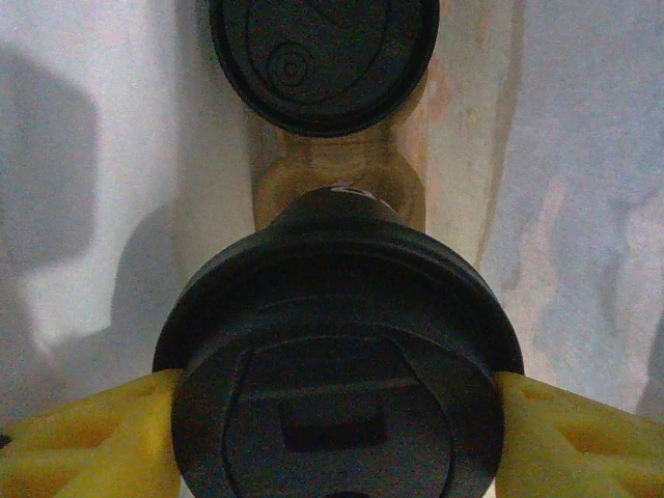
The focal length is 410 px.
Camera distance of the takeout coffee at x=337, y=353? Answer in a sentence.
The distance between the lens and the takeout coffee at x=337, y=353 is 7.0 cm.

Camera distance of the spot at x=488, y=328? Answer in a sentence.
The distance between the lens and the spot at x=488, y=328 is 8.6 cm.

Camera distance of the spot at x=114, y=224? Answer in a sentence.
The distance between the lens and the spot at x=114, y=224 is 10.9 cm.

Camera distance of the spot at x=40, y=50? Answer in a sentence.
The distance between the lens and the spot at x=40, y=50 is 7.9 cm.

Camera distance of the spot at x=73, y=409? Answer in a sentence.
The distance between the lens and the spot at x=73, y=409 is 7.2 cm.

Camera distance of the spot at x=137, y=390? Answer in a sentence.
The distance between the lens and the spot at x=137, y=390 is 8.0 cm.

In this picture, how far from the camera is the spot at x=143, y=263? Answer in a sentence.
The spot at x=143, y=263 sits 12.5 cm from the camera.

